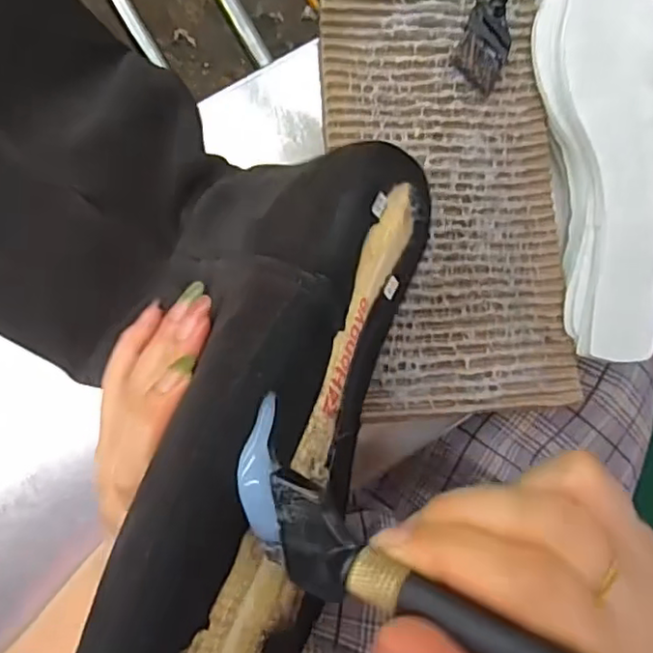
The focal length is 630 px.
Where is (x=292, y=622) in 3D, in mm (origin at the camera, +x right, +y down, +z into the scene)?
(-13, 107, 233)

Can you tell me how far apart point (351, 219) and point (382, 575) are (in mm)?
130

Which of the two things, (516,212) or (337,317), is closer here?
(337,317)

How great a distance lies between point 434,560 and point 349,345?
0.09m

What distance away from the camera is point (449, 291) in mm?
375

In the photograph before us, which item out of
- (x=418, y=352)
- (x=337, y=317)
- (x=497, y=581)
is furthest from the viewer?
(x=418, y=352)

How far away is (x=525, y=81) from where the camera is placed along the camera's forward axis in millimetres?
385

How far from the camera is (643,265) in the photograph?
1.223 ft

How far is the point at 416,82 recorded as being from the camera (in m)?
0.37

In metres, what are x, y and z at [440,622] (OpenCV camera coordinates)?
(0.030, 0.079, 0.174)

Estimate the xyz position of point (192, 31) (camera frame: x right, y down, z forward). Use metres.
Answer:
(-0.130, -0.288, 0.589)

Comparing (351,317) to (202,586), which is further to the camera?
(351,317)

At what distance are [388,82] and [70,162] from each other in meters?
0.19

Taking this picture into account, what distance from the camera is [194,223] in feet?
1.00

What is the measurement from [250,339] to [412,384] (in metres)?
0.17

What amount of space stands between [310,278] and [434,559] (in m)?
0.10

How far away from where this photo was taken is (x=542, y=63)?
1.243 feet

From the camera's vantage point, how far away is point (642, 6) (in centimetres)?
36.1

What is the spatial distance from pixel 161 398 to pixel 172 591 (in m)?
0.06

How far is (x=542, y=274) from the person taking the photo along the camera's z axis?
15.18 inches

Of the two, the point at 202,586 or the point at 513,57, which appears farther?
the point at 513,57

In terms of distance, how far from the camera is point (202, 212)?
310 millimetres

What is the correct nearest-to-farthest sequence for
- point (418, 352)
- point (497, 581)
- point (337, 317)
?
point (497, 581), point (337, 317), point (418, 352)
